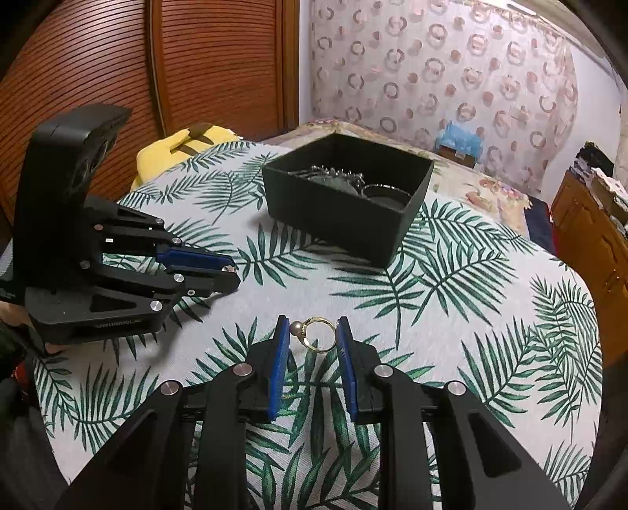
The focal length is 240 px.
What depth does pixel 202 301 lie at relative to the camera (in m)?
0.171

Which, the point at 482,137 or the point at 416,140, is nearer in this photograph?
the point at 482,137

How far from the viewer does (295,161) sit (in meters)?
0.230

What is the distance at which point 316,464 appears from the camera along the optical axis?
0.322 feet

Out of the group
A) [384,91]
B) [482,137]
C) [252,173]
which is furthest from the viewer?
[384,91]

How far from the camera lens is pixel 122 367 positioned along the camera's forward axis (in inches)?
4.99

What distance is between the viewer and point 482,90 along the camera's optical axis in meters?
1.108

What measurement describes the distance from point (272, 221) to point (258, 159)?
0.541 feet

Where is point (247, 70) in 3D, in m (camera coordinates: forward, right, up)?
(0.838, -0.308, 0.920)

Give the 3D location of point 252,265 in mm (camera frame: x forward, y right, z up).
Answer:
(195, -49, 0)

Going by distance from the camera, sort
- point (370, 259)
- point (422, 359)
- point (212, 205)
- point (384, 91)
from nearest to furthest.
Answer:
point (422, 359)
point (370, 259)
point (212, 205)
point (384, 91)

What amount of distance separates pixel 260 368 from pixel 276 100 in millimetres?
1404

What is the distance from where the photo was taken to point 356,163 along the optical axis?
26.9cm

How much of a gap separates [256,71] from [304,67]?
1.174 meters

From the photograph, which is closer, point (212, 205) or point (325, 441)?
point (325, 441)

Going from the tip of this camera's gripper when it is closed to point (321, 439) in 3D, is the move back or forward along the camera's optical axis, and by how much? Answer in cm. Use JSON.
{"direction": "back", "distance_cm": 2.1}

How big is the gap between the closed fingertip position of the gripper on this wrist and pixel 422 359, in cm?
7.6

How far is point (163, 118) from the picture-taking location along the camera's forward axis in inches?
25.53

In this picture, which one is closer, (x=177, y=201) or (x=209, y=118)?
(x=177, y=201)

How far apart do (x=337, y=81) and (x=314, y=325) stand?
2.253 meters

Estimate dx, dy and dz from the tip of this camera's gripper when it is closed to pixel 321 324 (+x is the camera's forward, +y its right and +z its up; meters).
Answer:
(0.030, 0.005, -0.003)

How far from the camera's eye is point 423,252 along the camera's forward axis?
205mm

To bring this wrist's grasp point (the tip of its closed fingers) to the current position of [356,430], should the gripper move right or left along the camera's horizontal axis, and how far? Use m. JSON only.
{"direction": "right", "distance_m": 0.024}

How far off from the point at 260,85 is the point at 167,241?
1214 mm

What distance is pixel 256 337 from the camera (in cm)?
15.2

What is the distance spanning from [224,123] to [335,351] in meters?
1.118

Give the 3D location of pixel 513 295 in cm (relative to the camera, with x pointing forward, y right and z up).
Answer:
(16.8, 18.7, -2.9)
